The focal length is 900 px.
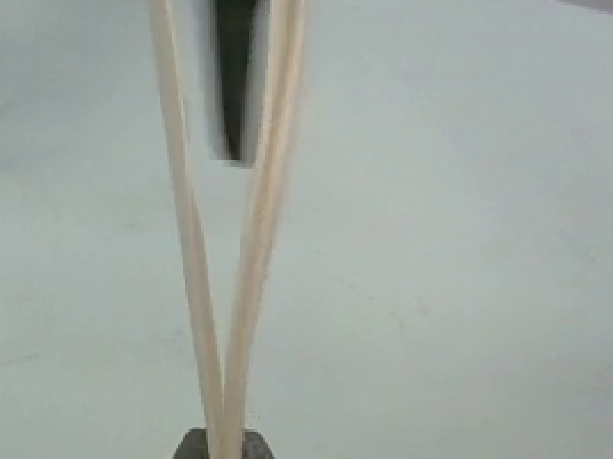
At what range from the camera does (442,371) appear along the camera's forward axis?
596 millimetres

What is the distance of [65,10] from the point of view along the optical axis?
64.3cm

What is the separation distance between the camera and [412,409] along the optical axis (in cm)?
56.8

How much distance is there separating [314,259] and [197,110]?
5.37 inches

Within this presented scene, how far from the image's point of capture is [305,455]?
1.699 ft

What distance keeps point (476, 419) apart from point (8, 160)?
1.122 feet

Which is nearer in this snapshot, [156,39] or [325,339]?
[325,339]

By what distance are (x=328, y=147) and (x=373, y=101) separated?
0.074 meters

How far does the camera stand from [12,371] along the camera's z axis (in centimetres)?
47.5

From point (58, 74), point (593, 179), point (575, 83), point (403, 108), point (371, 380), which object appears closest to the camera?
point (371, 380)

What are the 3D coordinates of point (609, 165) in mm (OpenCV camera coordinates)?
(257, -52, 798)

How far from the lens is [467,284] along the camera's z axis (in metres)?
0.651

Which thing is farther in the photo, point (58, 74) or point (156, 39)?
point (156, 39)

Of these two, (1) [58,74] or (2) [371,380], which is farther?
(1) [58,74]

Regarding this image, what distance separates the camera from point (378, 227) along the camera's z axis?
647 mm

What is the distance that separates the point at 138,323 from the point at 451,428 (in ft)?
0.694

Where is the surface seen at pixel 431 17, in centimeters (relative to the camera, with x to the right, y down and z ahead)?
(10.6, -18.1, 81.4)

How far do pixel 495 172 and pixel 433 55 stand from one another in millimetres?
121

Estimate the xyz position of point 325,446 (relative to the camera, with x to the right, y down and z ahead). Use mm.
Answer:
(11, 130, 528)

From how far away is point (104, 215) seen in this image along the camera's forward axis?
0.557 metres

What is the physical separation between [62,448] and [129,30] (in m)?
0.324

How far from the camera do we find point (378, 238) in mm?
640

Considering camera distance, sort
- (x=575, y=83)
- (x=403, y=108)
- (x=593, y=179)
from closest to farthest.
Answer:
1. (x=403, y=108)
2. (x=593, y=179)
3. (x=575, y=83)
